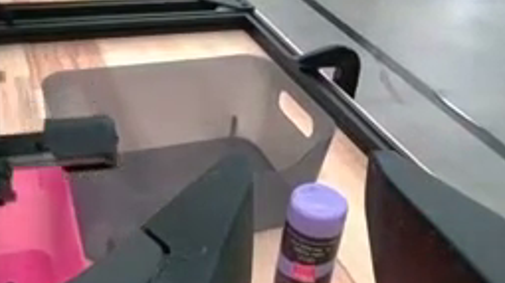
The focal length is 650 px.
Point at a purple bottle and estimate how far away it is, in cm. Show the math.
Pixel: (319, 204)
Endpoints: (280, 255), (334, 267)
Size in the image = √((334 - 280)² + (267 - 255)²) = 55 px
Physical size ≈ 3.2 cm
Depth = focal length × physical size / size in the image = 650 × 3.2 / 55 = 37.8 cm
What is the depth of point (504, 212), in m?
2.01
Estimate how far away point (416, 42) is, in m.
3.15
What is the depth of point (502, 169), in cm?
223.2
